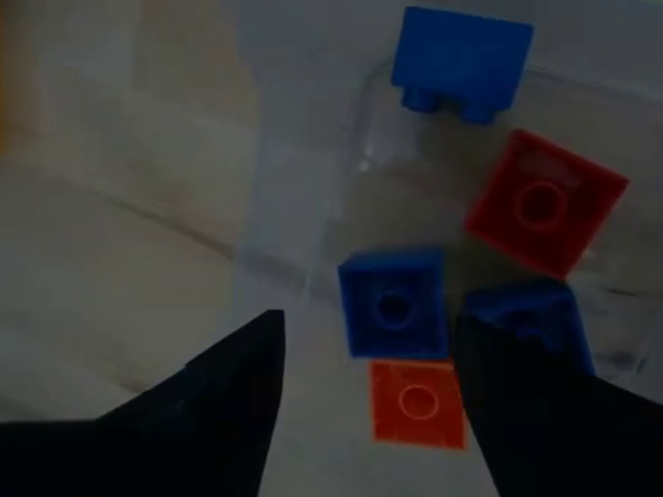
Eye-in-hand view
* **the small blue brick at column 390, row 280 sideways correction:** right by 0.8 centimeters
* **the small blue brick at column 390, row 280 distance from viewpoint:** 13.9 centimeters
